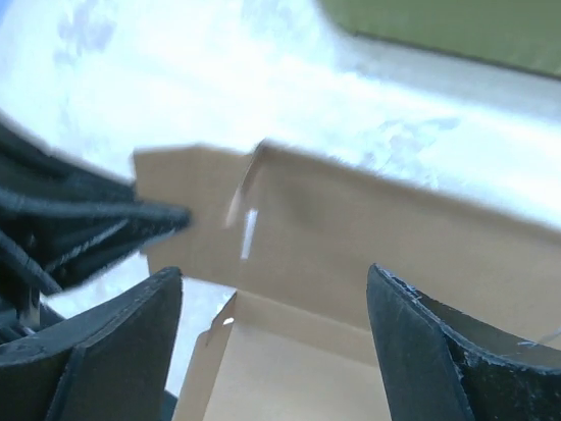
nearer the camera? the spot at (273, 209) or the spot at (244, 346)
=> spot at (273, 209)
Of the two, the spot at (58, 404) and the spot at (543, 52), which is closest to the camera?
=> spot at (58, 404)
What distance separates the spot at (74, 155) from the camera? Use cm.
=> 44.9
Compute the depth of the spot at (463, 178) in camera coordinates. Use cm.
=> 33.7
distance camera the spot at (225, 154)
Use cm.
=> 20.0
